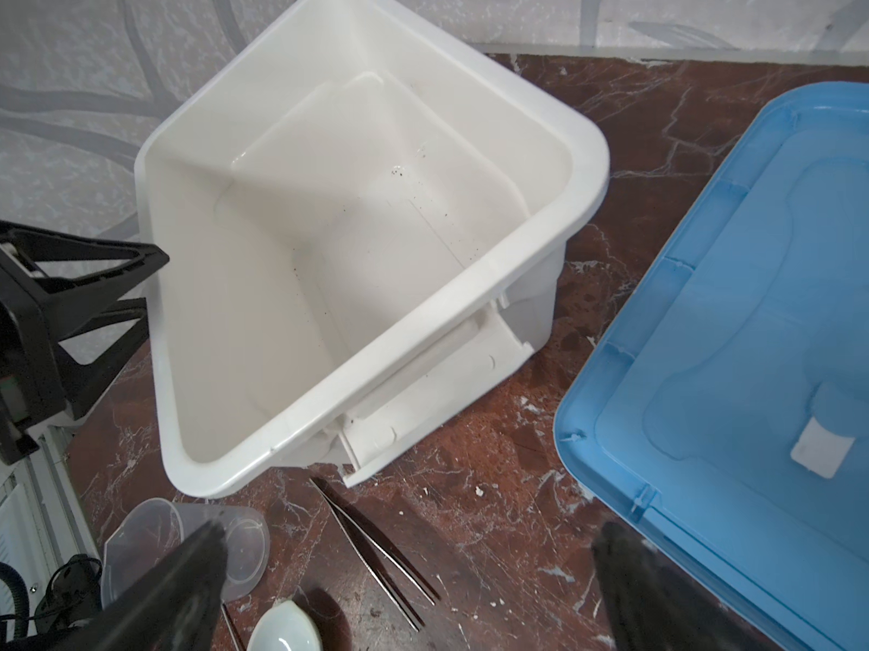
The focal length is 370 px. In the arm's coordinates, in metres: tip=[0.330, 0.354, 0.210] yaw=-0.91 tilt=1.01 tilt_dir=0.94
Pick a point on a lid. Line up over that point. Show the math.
Lid: at (773, 281)
Where the gripper would land: (516, 533)
Gap right in the image ≈ 0.191 m
Gap up in the image ≈ 0.140 m
Image right, in the arm's axes = (cos(yaw), sin(yaw)) = (cos(-0.91), sin(-0.91)) = (0.614, -0.790)
Image up, in the arm's axes = (-sin(yaw), cos(yaw)) = (0.790, 0.614)
Move = gap right × image right + gap up × image up = 0.191 × (0.614, -0.790) + 0.140 × (0.790, 0.614) = (0.228, -0.065) m
New position = tip + move = (0.330, 0.354) + (0.228, -0.065) = (0.558, 0.289) m
Length of the move = √(0.228² + (-0.065)²) = 0.237 m
Lined up to begin with (within 0.02 m)? 0.237 ≥ 0.02, so no
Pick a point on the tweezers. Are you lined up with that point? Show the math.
Tweezers: at (388, 554)
Where the gripper would land: (516, 533)
Gap right in the image ≈ -0.097 m
Gap up in the image ≈ -0.013 m
Image right, in the arm's axes = (cos(yaw), sin(yaw)) = (cos(-0.91), sin(-0.91)) = (0.614, -0.790)
Image up, in the arm's axes = (-sin(yaw), cos(yaw)) = (0.790, 0.614)
Move = gap right × image right + gap up × image up = -0.097 × (0.614, -0.790) + (-0.013) × (0.790, 0.614) = (-0.070, 0.069) m
New position = tip + move = (0.330, 0.354) + (-0.070, 0.069) = (0.260, 0.423) m
Length of the move = √((-0.070)² + 0.069²) = 0.098 m
Lined up (within 0.02 m)? 0.098 ≥ 0.02, so no
